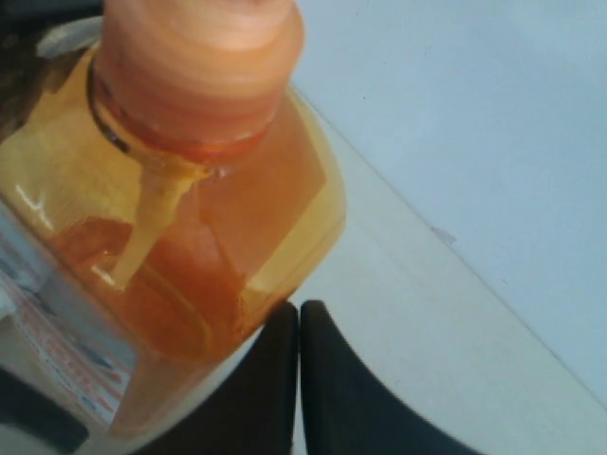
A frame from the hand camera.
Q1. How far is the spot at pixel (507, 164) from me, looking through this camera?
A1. The distance from the camera to the spot at pixel (507, 164) comes out to 0.350 m.

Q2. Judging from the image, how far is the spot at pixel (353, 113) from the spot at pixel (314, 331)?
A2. The spot at pixel (353, 113) and the spot at pixel (314, 331) sit about 0.349 m from each other.

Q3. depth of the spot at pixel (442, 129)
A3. Along the camera's viewing axis, the spot at pixel (442, 129) is 0.373 m out.

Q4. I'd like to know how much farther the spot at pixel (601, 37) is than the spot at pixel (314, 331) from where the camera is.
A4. Along the optical axis, the spot at pixel (601, 37) is offset behind the spot at pixel (314, 331) by 0.175 m.

